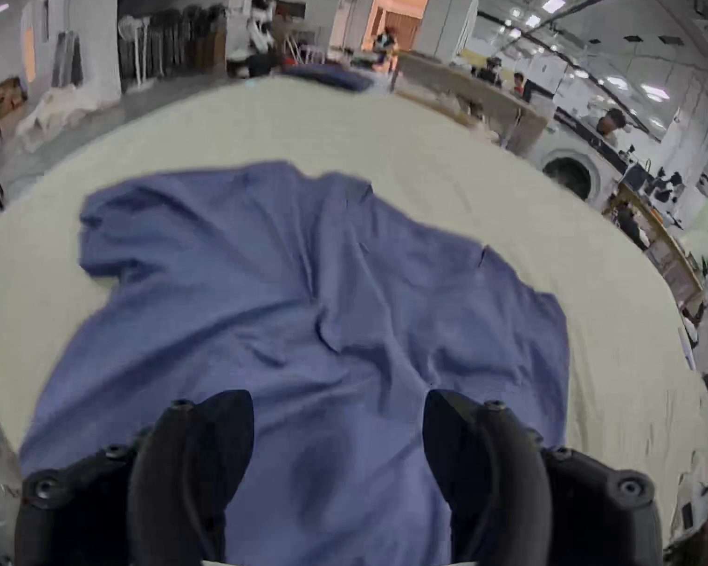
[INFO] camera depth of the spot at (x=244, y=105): 40.2 centimetres
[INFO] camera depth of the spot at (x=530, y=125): 113.0 centimetres
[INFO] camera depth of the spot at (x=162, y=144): 27.7 centimetres
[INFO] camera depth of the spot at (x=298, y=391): 15.9 centimetres
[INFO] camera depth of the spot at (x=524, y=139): 120.0 centimetres
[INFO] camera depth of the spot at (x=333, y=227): 24.1 centimetres
